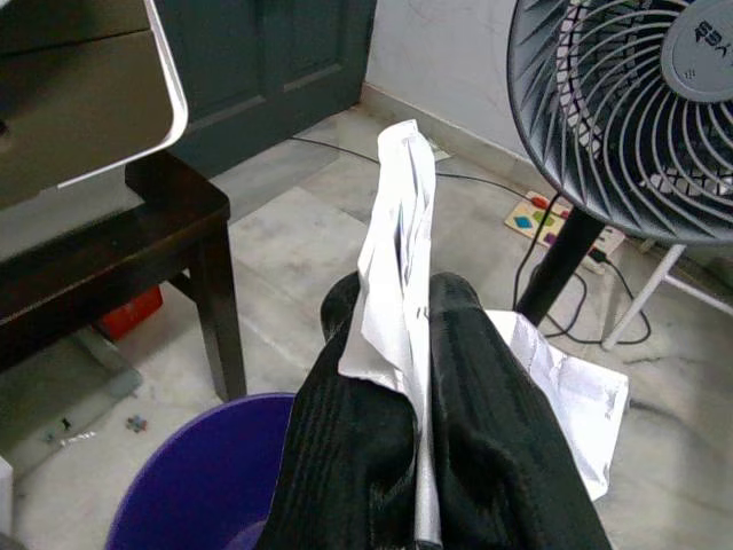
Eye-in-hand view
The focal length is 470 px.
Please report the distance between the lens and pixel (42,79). 0.289 m.
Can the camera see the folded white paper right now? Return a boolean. True
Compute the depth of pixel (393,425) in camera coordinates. 0.060 m.
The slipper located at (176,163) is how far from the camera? I can't spot any slipper.
